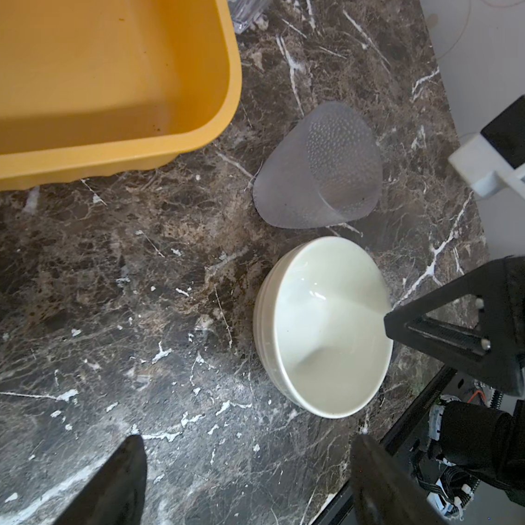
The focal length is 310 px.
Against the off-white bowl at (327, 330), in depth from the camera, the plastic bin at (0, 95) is closer.
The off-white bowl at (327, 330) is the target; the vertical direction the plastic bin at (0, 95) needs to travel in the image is down.
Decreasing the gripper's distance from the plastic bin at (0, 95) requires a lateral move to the left.
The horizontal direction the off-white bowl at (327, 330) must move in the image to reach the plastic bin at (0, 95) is left.
